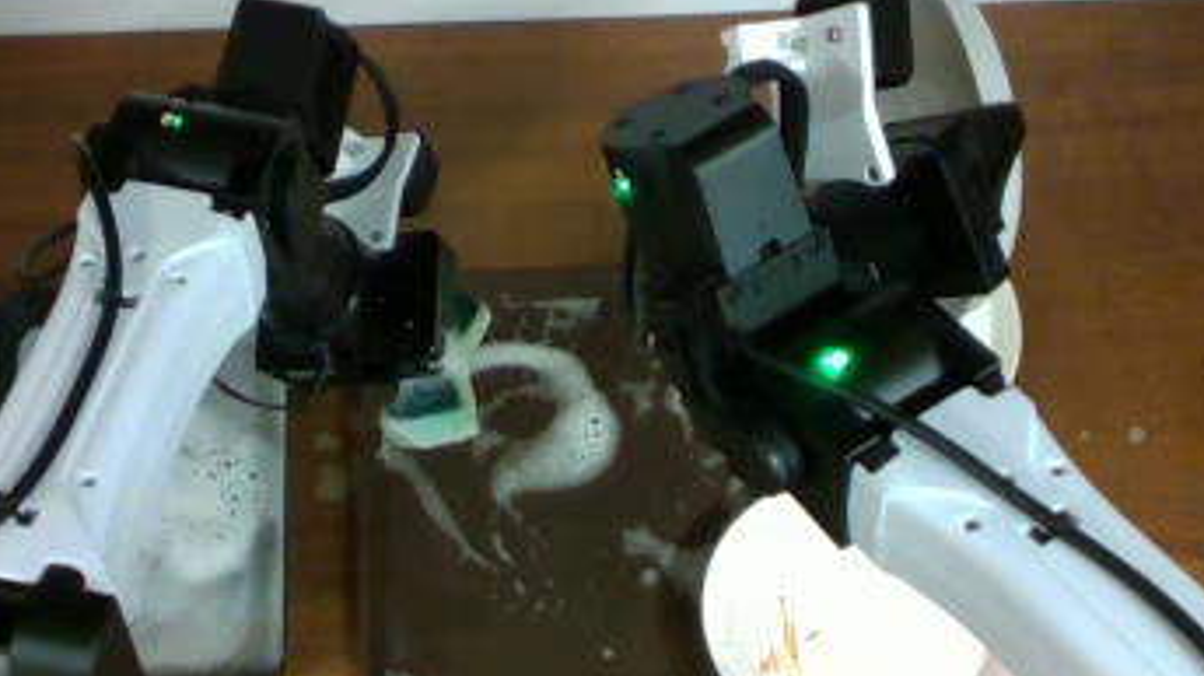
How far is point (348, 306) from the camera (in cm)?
74.7
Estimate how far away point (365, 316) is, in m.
0.761
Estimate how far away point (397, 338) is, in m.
0.771
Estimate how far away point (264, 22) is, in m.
0.688
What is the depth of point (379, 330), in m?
0.775
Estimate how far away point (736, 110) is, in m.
0.563
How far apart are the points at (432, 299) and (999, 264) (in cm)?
27.0
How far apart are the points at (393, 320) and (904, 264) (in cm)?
25.7
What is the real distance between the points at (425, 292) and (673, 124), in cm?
22.5
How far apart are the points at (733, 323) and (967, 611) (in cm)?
13.3
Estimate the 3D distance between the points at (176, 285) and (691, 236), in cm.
18.6
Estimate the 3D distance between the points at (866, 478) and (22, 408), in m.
0.282
